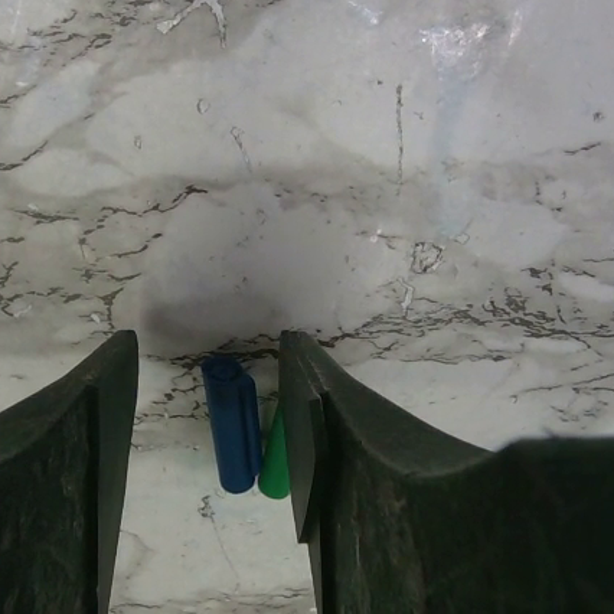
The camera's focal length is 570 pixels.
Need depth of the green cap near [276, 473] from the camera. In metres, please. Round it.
0.16 m

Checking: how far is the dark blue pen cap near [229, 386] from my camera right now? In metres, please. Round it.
0.15 m

